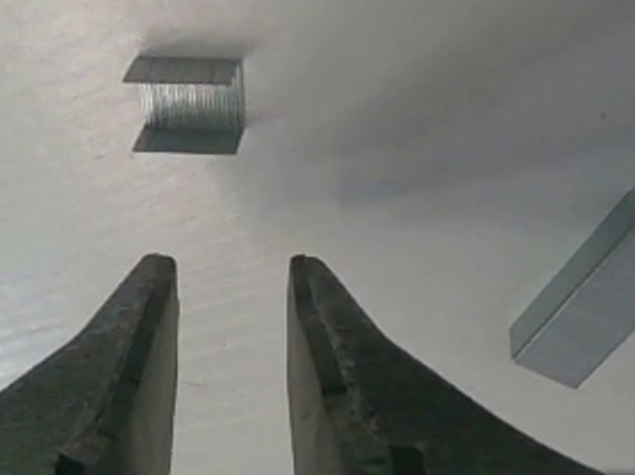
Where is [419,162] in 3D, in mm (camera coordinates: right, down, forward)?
(16, -12, 154)

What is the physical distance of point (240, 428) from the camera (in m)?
0.20

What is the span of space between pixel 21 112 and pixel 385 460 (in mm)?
103

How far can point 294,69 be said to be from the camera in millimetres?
146

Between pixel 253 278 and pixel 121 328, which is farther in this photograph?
pixel 253 278

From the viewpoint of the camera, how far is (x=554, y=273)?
0.17 m

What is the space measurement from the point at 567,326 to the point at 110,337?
0.278 ft

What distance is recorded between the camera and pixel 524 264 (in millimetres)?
164

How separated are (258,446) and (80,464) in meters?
0.13

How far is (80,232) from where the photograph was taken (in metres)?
0.17

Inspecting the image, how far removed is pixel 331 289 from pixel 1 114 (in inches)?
2.64

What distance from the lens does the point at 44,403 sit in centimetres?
8.9

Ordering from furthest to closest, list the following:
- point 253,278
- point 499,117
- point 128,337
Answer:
point 253,278 > point 499,117 > point 128,337

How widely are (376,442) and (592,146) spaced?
8.2 cm

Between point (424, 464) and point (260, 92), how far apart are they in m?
0.09

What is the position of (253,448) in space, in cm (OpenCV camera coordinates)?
(-1.3, 4.2, 20.0)

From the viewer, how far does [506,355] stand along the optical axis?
17.7 centimetres

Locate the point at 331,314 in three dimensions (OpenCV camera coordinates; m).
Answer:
(0.001, 0.009, 0.115)

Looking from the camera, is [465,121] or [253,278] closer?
[465,121]

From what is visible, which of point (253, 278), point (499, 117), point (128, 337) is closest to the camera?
point (128, 337)

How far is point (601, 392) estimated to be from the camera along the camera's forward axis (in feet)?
0.59

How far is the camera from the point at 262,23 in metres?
0.14

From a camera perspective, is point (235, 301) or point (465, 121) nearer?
point (465, 121)
